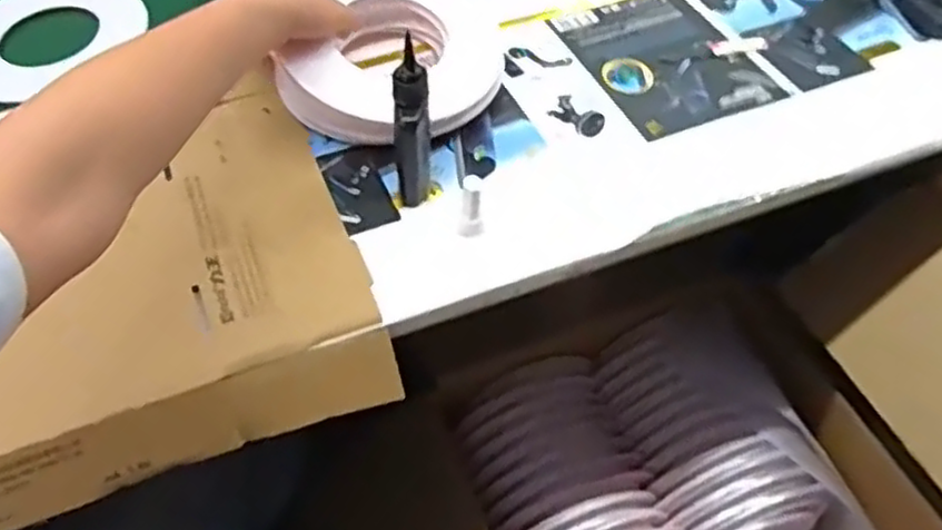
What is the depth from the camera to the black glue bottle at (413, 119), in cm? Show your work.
Edge pixels: (409, 33), (413, 208)
Real span across the line of sight ≈ 12.8 cm
Apparent span = √((413 - 409)² + (208 - 33)²) = 175 px
Focal length ≈ 770 px
Distance = focal length · real span / apparent span = 770 · 12.8 / 175 = 56.3 cm
